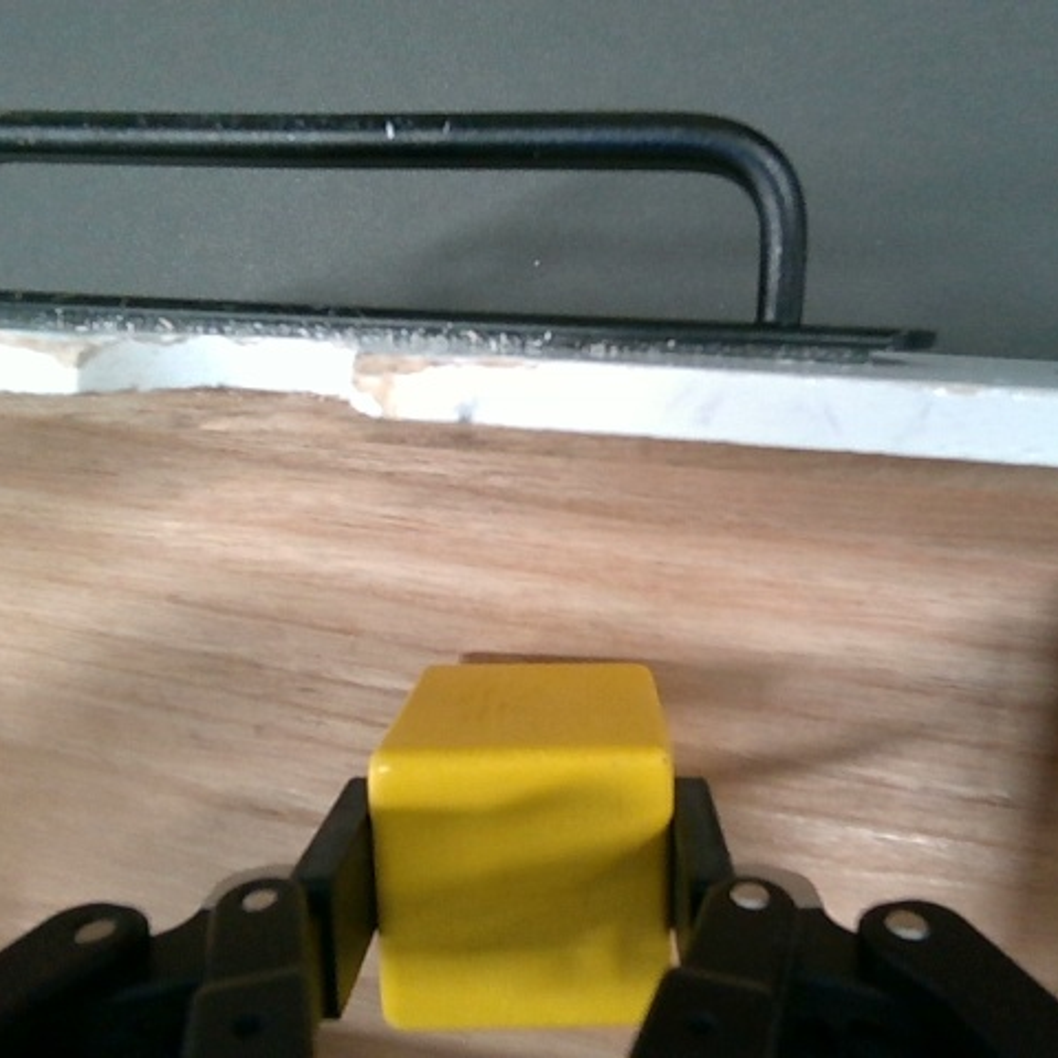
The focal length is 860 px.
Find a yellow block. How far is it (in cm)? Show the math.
Position in the image: (519, 776)
Edges: (374, 848), (665, 841)
Size in the image = √((665 - 374)² + (848 - 841)²) = 291 px
Real size ≈ 4.7 cm
Depth = focal length × real size / size in the image = 860 × 4.7 / 291 = 13.9 cm
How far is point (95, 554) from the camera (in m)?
0.198
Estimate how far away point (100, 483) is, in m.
0.192
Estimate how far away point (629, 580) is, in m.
0.177
